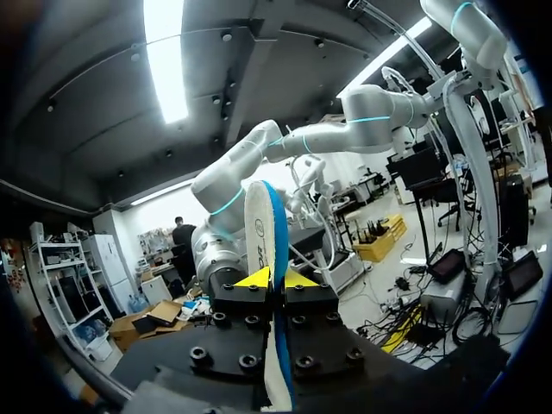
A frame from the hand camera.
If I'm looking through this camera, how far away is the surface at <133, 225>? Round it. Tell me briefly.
The surface at <133, 225> sits about 3.7 metres away.
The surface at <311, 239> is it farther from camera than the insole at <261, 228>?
Yes
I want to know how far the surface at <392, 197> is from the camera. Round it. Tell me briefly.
The depth is 4.5 metres.
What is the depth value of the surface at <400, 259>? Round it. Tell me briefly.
Roughly 1.6 metres.
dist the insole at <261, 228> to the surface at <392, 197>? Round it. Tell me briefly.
Around 5.5 metres, point to point.
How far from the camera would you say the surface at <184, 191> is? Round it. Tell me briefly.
Somewhere near 4.3 metres.
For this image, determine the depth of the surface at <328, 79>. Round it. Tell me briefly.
Roughly 3.5 metres from the viewpoint.
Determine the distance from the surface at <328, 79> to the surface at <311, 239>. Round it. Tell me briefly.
The distance is about 4.0 metres.
